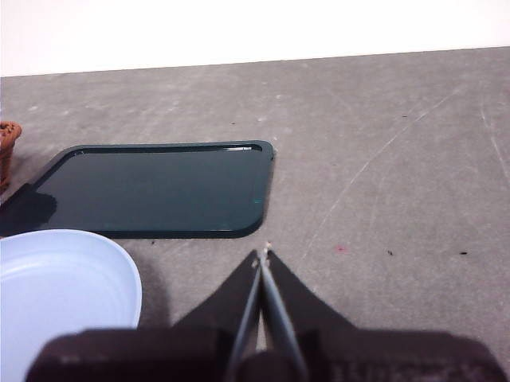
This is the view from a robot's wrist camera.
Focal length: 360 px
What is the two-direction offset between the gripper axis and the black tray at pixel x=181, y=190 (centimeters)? left 8.4 / down 6.3
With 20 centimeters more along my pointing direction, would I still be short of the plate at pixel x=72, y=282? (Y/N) N
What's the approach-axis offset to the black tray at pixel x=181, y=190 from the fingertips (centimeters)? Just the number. 24.3
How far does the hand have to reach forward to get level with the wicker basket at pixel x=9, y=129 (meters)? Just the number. 0.285
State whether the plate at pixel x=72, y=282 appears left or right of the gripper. left
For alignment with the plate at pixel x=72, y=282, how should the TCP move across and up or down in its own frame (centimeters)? left 15.2 / down 10.2
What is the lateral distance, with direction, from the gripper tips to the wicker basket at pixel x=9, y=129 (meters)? left 0.273
